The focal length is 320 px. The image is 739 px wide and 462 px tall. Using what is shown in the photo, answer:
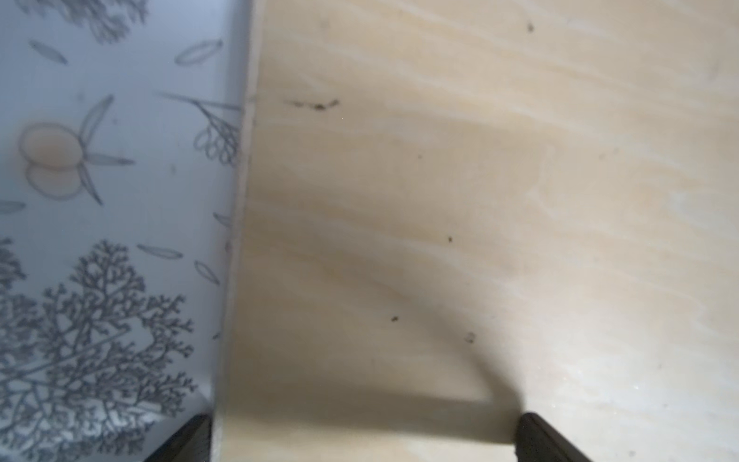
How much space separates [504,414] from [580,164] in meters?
0.07

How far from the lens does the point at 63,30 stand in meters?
0.06

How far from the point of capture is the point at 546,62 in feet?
0.27

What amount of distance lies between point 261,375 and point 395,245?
0.169 feet

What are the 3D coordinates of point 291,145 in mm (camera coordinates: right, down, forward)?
(-19, -19, 78)

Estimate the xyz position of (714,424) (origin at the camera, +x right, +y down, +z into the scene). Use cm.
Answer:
(12.5, 6.6, 11.4)

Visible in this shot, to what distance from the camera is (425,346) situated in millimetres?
93

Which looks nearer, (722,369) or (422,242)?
(422,242)

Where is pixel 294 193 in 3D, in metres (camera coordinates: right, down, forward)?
(-0.019, -0.009, 0.080)

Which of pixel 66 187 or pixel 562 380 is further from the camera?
pixel 562 380

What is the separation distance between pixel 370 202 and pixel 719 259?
0.11 metres

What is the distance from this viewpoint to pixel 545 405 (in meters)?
0.10

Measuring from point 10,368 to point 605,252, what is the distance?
154 millimetres

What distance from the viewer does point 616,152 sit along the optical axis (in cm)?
8.8

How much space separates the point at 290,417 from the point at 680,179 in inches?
5.09

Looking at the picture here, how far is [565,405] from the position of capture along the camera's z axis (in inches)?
3.99

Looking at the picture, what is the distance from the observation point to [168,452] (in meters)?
0.07

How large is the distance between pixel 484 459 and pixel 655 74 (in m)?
0.12

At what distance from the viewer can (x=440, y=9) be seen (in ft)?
0.25

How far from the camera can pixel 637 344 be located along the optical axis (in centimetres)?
10.1
